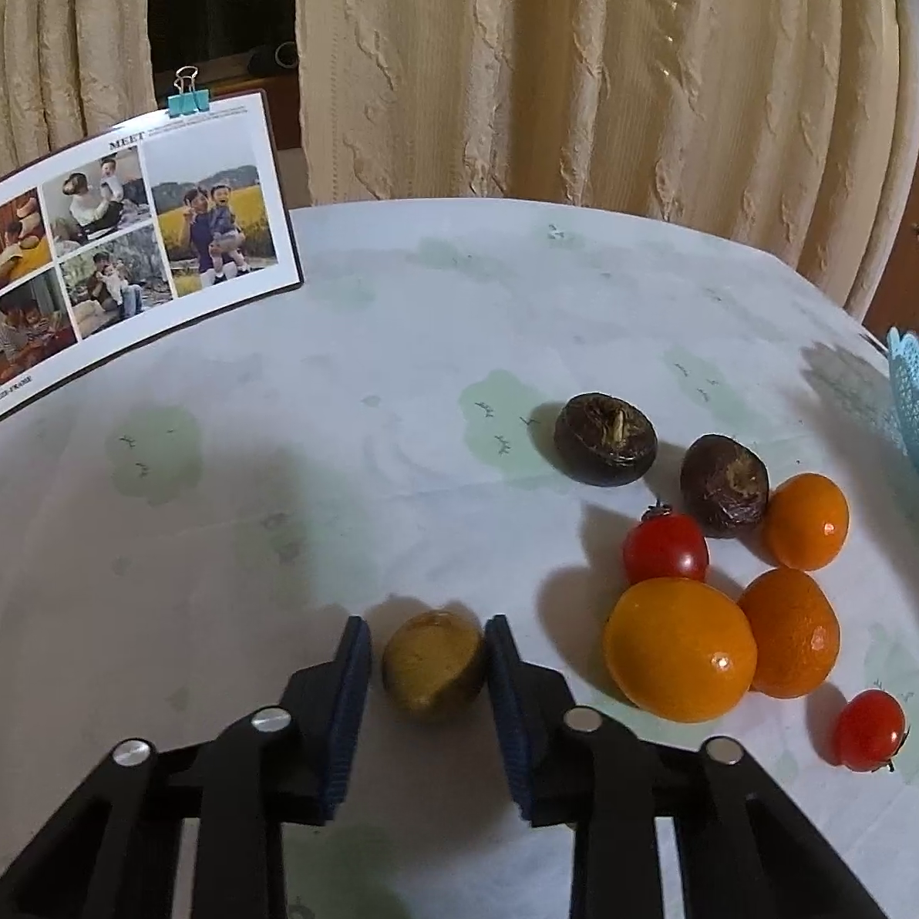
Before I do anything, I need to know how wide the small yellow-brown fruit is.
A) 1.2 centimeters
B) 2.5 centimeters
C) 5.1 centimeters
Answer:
B)
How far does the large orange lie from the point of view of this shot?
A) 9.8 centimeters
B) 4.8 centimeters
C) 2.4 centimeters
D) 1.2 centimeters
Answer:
A)
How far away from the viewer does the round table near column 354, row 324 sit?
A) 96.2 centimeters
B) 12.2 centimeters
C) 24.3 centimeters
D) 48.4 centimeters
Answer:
C)
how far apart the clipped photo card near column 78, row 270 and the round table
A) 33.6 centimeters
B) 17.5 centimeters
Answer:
B)
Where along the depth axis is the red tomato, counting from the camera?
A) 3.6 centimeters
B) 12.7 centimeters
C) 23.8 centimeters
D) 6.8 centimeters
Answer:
B)
